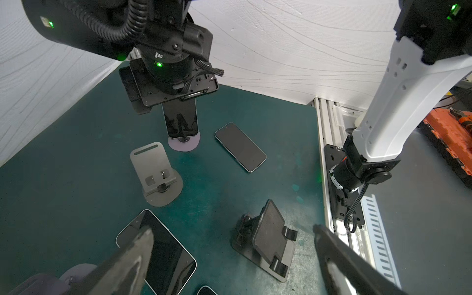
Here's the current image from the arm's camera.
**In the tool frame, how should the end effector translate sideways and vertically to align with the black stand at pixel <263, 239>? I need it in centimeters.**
To center the black stand at pixel <263, 239> on the tool axis, the gripper moves 4.3 cm to the right and 13.7 cm down.

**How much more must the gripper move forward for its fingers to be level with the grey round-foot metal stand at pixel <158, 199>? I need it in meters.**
I'd say 0.204 m.

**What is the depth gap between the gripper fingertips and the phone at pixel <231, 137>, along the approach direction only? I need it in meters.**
Around 0.358 m to go.

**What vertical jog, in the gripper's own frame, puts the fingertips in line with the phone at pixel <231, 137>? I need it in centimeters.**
In the gripper's frame, the vertical correction needed to align with the phone at pixel <231, 137> is 11.1 cm down.

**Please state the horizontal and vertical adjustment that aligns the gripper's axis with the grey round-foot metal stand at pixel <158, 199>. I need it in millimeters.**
Move the gripper 162 mm to the left and 175 mm down.

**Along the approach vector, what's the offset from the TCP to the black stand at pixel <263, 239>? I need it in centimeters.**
The black stand at pixel <263, 239>: 9.2 cm.

